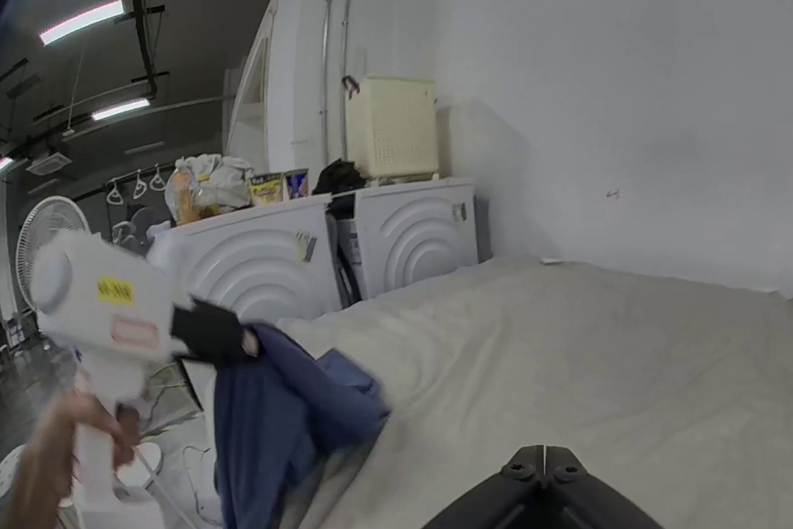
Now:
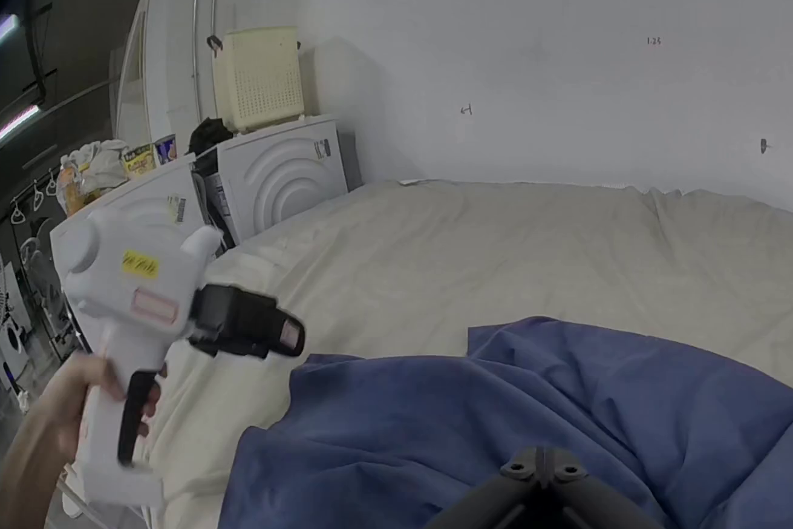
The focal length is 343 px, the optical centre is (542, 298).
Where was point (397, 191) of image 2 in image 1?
[541, 269]
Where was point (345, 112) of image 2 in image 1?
[481, 177]
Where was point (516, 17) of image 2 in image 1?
[667, 105]
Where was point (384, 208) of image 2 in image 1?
[537, 289]
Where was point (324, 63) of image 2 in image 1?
[459, 124]
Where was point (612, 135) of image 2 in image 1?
[757, 235]
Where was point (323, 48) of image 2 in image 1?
[460, 108]
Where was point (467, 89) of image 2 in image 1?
[614, 174]
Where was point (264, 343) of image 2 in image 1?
moved
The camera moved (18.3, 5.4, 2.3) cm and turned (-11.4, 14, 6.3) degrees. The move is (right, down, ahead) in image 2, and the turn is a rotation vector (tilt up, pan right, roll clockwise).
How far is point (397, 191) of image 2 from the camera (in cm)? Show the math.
Match in image 1: (541, 269)
Lens distortion: too large to triangulate
Depth by eye ≈ 103.7 cm
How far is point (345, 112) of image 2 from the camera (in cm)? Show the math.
Match in image 1: (481, 177)
Lens distortion: too large to triangulate
Depth by eye ≈ 127.0 cm
